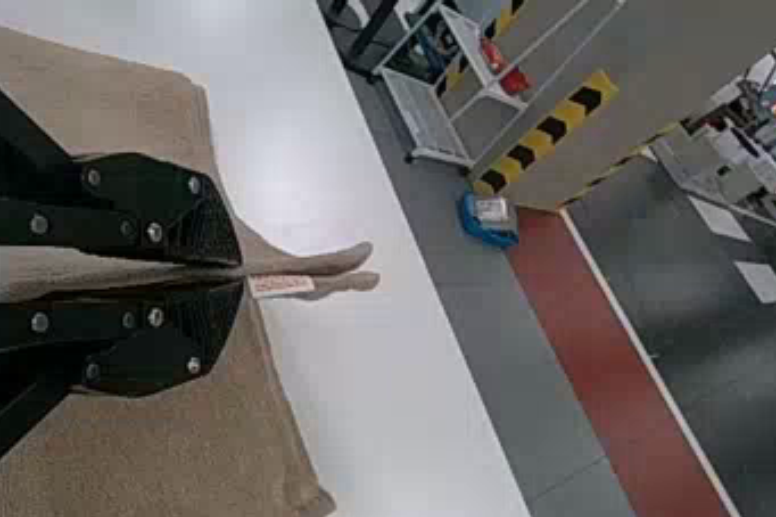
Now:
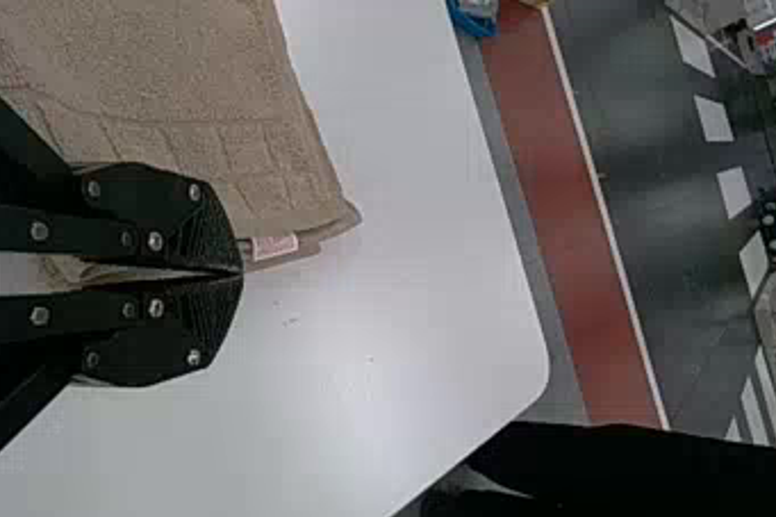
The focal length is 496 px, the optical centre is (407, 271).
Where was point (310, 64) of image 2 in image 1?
[298, 372]
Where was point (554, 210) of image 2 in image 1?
[609, 400]
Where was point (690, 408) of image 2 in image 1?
out of view
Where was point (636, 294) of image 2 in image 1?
[728, 486]
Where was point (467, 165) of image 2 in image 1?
[460, 429]
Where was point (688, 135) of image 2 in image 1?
[740, 300]
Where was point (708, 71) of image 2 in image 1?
[742, 237]
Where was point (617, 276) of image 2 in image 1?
[700, 466]
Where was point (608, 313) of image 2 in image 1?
[700, 513]
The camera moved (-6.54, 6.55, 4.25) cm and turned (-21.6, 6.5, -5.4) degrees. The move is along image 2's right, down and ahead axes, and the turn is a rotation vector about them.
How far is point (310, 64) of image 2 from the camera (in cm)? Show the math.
In image 1: (298, 372)
Lens distortion: small
Corrected for the turn = (298, 372) rotated by (21.6, -6.5, 5.4) degrees = (236, 169)
Disparity in y = 169 - 64 = 105 px
Pixels from centre = 169 - 271 = -102 px
Depth = (focal length * move down - pixels from centre * move ahead) / disparity = (496 * 6.55 - (-102) * 4.25) / 105 = (3248.8 - (-433.5)) / 105 = 3682.3 / 105 = 35.1 cm
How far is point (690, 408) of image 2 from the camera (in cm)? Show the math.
In image 1: out of view, so can't triangulate
Depth by eye ~ 331.7 cm
